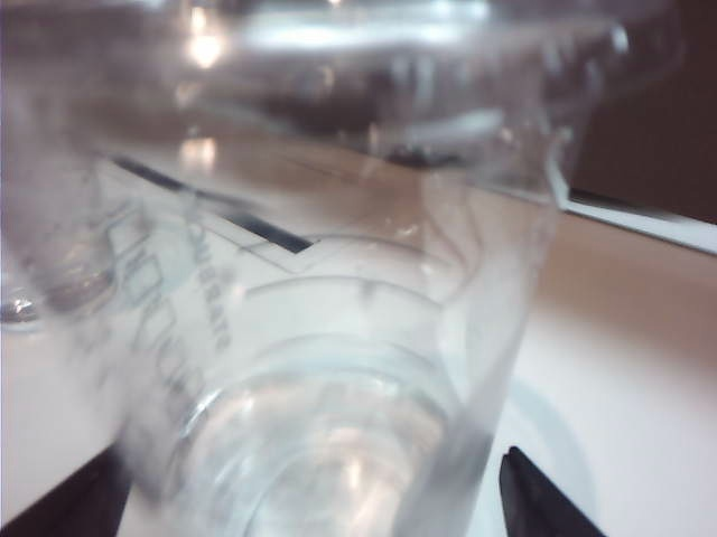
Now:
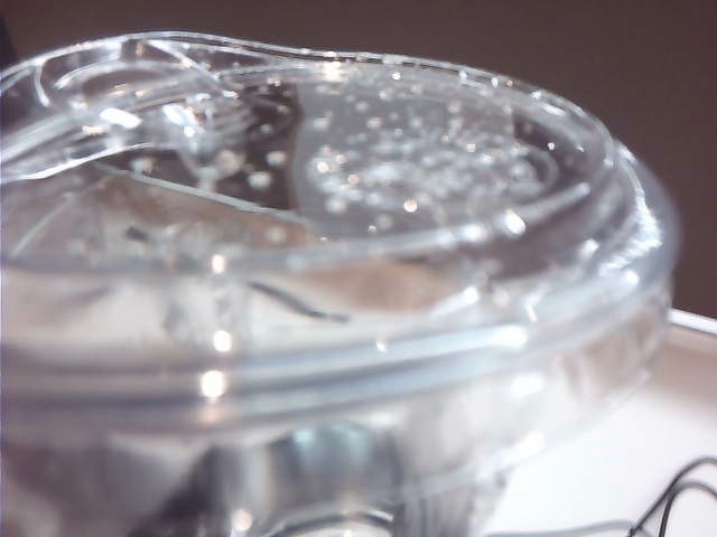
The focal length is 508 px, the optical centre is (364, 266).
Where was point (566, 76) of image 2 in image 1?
out of view
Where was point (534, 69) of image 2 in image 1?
out of view
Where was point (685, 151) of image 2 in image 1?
out of view
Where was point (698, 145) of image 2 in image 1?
out of view
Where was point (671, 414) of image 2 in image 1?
out of view
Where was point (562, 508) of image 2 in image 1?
out of view
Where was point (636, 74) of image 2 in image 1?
out of view
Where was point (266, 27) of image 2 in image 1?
out of view
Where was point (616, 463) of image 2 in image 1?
out of view
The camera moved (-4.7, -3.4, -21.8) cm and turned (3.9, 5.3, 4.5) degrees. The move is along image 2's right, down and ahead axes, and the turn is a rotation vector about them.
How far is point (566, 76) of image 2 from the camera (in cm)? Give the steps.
Same point in image 1: out of view, so can't triangulate
Depth ≈ 41.7 cm
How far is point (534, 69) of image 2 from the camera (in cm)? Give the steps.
Same point in image 1: out of view, so can't triangulate
Depth ≈ 42.8 cm
